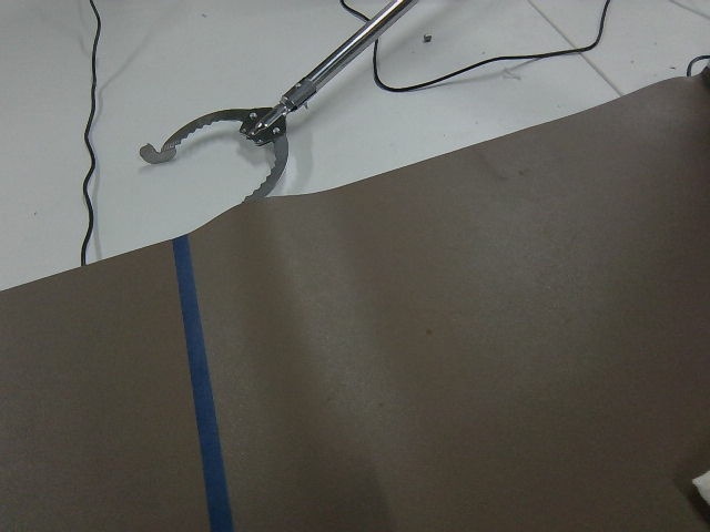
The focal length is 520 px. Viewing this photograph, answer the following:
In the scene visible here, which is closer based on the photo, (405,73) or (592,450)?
(592,450)

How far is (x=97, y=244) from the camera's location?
47.1cm

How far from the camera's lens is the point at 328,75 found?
0.520 meters

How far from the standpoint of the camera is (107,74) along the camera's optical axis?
2.026 ft

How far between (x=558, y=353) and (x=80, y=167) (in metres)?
0.494

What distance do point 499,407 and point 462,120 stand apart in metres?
0.337

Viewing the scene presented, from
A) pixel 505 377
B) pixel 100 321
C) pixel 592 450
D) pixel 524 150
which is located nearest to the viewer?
pixel 592 450

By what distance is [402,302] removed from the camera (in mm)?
282

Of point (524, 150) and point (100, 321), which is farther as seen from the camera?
point (524, 150)

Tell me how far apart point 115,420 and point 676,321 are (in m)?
0.287

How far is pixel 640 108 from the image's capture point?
0.341 m

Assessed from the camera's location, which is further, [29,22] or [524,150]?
[29,22]

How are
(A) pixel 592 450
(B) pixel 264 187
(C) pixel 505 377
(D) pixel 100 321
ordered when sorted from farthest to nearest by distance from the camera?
1. (B) pixel 264 187
2. (D) pixel 100 321
3. (C) pixel 505 377
4. (A) pixel 592 450

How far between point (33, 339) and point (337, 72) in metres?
0.376

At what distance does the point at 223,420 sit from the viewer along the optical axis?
256mm

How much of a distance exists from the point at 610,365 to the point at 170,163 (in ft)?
1.432

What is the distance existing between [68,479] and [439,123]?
41.9 cm

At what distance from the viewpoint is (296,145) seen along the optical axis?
51.2 centimetres

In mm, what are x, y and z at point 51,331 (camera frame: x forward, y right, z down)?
(297, -175, 36)

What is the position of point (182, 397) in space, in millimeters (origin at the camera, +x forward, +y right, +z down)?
(265, -89, 66)

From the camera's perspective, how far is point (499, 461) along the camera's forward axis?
0.760 feet

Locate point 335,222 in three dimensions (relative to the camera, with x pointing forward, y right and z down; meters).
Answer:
(0.317, -0.012, -0.029)

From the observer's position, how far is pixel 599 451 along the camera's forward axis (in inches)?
9.00
